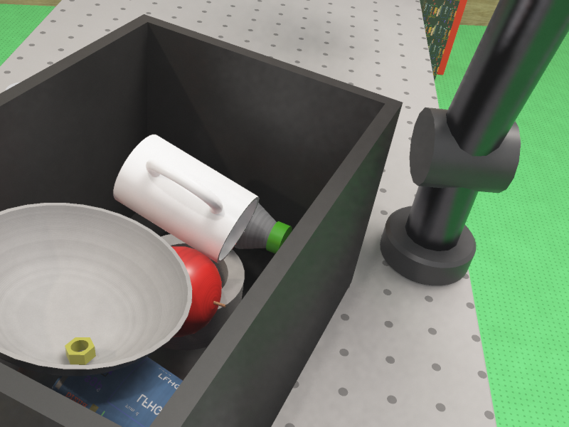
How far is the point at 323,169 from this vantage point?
617mm

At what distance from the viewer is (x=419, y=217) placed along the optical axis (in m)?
0.690

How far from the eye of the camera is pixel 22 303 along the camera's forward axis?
1.436 ft

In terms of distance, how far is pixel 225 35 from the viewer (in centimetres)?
110.8

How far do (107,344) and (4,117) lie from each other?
7.37 inches

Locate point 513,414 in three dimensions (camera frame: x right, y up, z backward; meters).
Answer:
(0.549, -0.480, -1.570)

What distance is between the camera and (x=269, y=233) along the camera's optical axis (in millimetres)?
620

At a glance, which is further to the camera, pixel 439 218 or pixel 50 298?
pixel 439 218

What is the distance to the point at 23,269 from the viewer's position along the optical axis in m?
0.456

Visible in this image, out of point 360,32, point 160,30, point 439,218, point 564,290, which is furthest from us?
point 564,290

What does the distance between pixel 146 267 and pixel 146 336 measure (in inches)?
2.42

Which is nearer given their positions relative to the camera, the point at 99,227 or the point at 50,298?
the point at 50,298

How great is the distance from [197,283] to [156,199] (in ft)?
0.250

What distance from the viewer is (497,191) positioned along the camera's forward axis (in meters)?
0.654

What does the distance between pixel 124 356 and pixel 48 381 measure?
102mm

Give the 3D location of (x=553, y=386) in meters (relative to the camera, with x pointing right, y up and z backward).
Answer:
(0.677, -0.435, -1.651)

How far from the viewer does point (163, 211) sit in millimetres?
529
